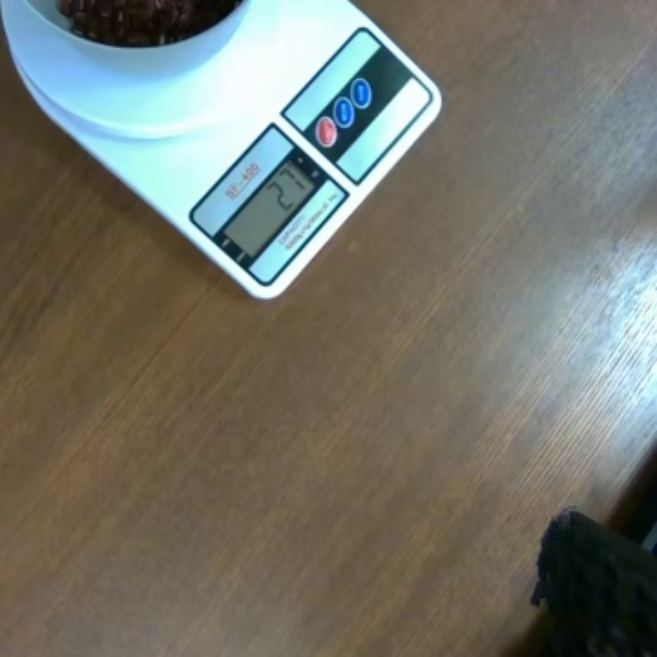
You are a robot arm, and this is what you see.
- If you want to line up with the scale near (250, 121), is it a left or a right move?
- Left, judging by the image.
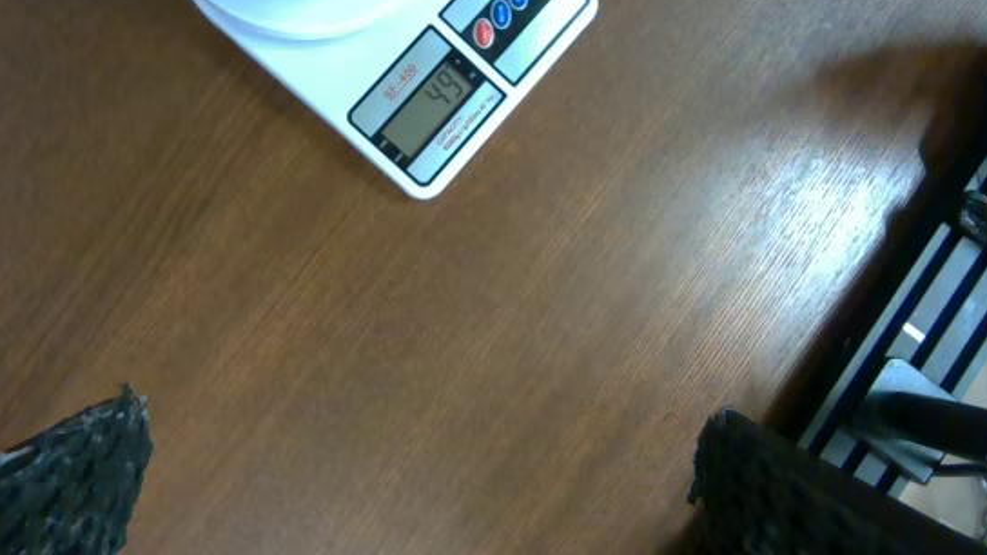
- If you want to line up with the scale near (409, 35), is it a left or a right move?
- Left, judging by the image.
